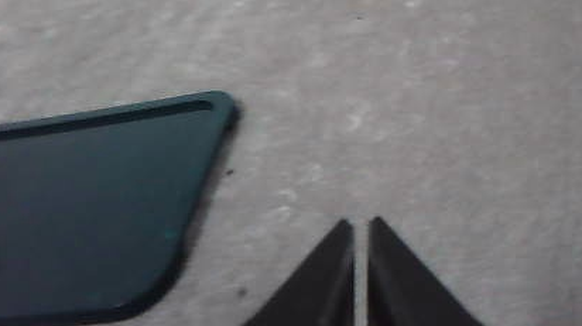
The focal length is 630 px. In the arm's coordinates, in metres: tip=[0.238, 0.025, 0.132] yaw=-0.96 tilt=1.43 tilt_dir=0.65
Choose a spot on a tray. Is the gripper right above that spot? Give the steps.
Tray: at (51, 208)
Where the gripper would land: below the image
Gap right in the image ~ -0.201 m
Gap up in the image ~ 0.177 m
Image right, in the arm's axes = (cos(yaw), sin(yaw)) = (cos(-0.96), sin(-0.96)) = (0.574, -0.819)
Image up, in the arm's axes = (-sin(yaw), cos(yaw)) = (0.819, 0.574)
Move = gap right * image right + gap up * image up = -0.201 * (0.574, -0.819) + 0.177 * (0.819, 0.574) = (0.030, 0.266) m
Target = tip + move = (0.238, 0.025) + (0.030, 0.266) = (0.268, 0.291) m
Length of the move = sqrt(0.030**2 + 0.266**2) = 0.268 m
Lined up (within 0.02 m)? 0.268 >= 0.02, so no
